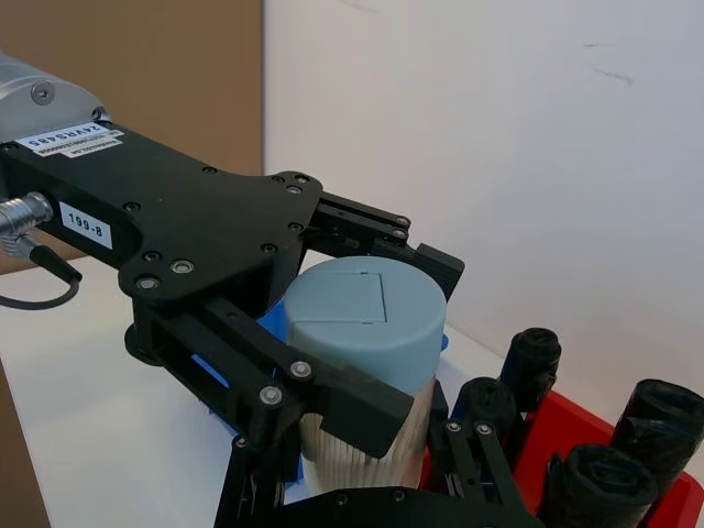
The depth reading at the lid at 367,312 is 11.3 centimetres.
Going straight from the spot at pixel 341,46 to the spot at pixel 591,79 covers 35.5 centimetres.
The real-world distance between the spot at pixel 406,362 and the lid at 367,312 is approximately 1.6 centimetres.
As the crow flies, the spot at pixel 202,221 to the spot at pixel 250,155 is 74.7 centimetres.
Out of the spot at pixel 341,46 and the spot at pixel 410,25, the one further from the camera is the spot at pixel 341,46.
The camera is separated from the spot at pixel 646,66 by 37.5 centimetres.
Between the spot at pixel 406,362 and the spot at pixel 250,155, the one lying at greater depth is the spot at pixel 250,155.
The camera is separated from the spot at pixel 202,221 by 12.8 centimetres.
